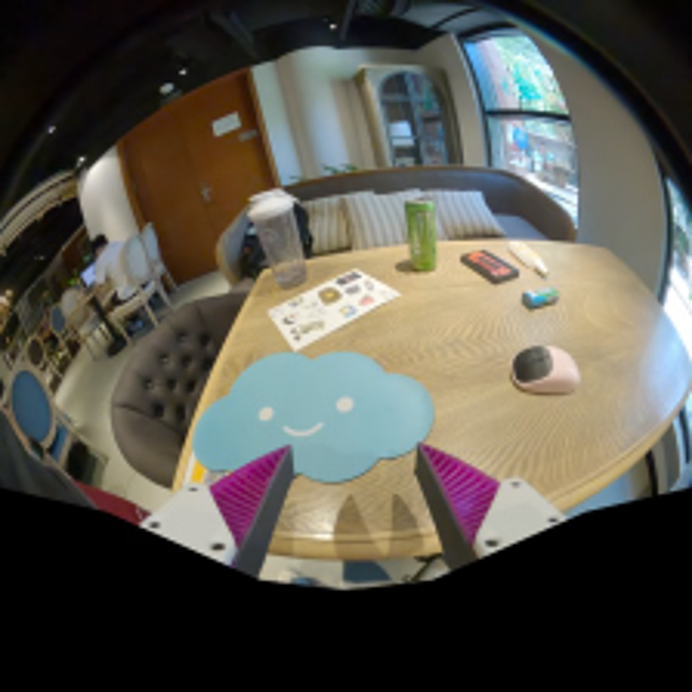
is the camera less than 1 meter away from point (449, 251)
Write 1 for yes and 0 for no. 1
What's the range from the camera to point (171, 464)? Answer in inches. Maybe 15.9 inches.
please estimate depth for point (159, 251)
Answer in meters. 2.357 meters, roughly.
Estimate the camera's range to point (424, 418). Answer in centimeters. Somewhere near 28.8 centimeters.
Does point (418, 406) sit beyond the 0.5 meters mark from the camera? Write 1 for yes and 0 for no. 0
